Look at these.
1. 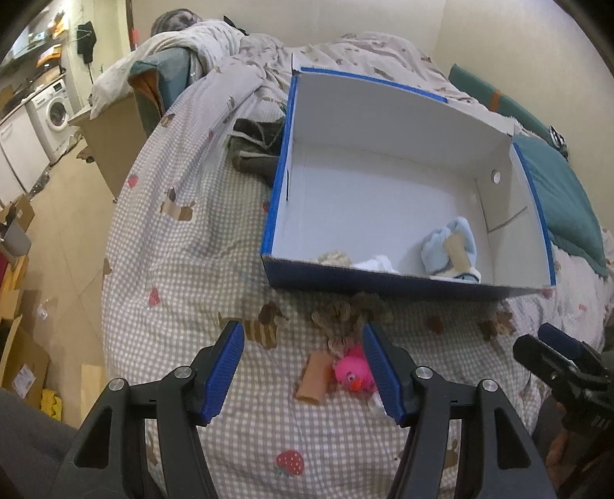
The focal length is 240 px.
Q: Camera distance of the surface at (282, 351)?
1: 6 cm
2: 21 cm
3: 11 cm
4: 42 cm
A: 2: 21 cm
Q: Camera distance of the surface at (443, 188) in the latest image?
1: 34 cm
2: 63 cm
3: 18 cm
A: 1: 34 cm
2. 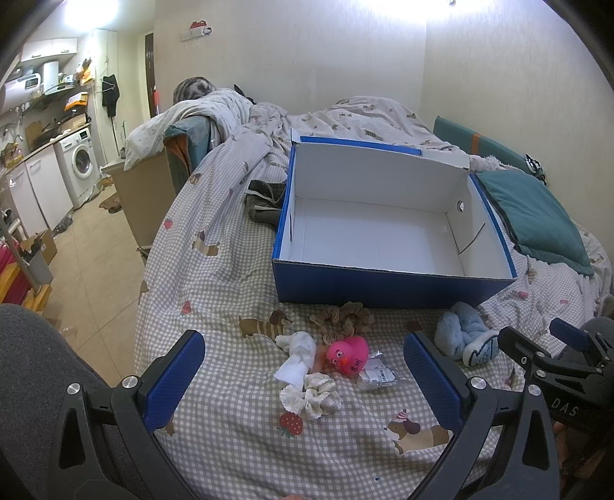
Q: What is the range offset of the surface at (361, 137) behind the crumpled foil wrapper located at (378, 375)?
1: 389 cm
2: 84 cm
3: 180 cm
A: 2: 84 cm
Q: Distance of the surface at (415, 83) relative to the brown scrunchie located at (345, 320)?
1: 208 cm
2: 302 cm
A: 1: 208 cm
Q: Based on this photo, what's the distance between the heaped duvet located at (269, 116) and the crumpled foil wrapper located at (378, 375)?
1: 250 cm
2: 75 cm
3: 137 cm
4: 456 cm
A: 3: 137 cm
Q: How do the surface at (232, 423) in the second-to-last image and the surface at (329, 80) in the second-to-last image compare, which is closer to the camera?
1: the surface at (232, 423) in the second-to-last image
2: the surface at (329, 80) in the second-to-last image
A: 1: the surface at (232, 423) in the second-to-last image
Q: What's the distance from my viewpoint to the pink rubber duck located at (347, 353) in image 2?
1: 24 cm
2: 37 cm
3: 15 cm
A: 1: 24 cm
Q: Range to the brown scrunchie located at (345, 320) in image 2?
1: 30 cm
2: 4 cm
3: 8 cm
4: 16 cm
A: 1: 30 cm
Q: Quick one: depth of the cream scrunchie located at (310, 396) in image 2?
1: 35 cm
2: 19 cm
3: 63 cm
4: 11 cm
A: 2: 19 cm
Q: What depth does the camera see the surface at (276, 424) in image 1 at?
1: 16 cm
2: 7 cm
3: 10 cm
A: 1: 16 cm
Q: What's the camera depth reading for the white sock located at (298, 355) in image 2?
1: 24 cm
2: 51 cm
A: 1: 24 cm
